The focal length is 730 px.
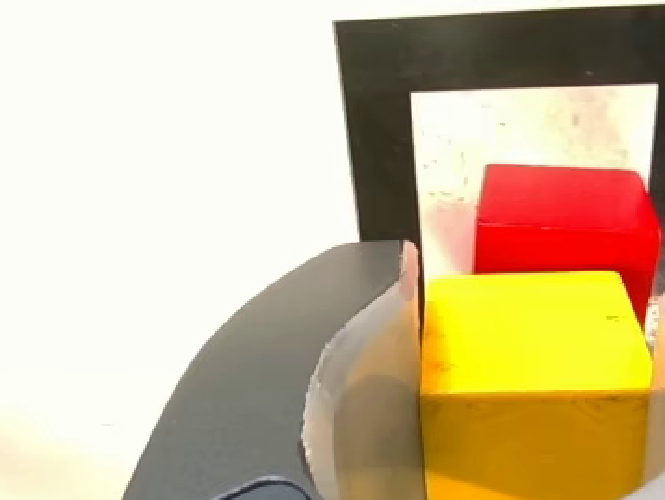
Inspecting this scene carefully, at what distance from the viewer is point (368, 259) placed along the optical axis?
0.109 metres

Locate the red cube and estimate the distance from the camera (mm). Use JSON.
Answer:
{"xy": [567, 225], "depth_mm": 151}

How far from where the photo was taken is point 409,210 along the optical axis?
0.647 feet

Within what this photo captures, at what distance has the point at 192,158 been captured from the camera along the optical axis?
0.677 ft

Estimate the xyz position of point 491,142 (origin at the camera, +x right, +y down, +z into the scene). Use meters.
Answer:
(0.040, -0.027, 0.183)

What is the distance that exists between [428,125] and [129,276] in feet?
0.344

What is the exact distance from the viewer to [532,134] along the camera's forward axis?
179 millimetres

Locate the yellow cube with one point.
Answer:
(534, 400)

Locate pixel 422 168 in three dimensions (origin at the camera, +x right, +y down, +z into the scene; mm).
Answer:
(24, -21, 191)

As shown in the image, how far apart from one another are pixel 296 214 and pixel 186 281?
4.4cm

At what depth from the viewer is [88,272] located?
233 millimetres

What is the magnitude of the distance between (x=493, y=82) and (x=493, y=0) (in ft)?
0.061

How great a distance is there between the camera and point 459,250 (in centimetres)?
19.9

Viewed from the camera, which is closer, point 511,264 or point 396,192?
point 511,264

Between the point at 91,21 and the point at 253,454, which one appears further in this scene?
the point at 91,21

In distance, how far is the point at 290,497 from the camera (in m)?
0.071

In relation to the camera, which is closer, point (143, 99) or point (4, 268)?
point (143, 99)

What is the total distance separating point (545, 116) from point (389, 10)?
45 millimetres

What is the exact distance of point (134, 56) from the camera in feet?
0.649
